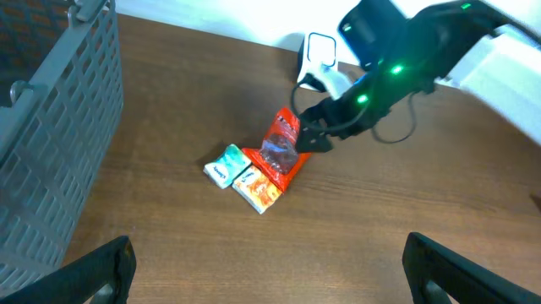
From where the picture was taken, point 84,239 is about 40.4 cm away.
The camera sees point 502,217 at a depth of 64.3 cm.
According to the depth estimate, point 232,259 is 44.4 cm from the camera.
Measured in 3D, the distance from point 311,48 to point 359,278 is 50.7 cm.
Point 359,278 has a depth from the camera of 48.2 cm.
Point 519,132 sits 84.9 cm from the camera.
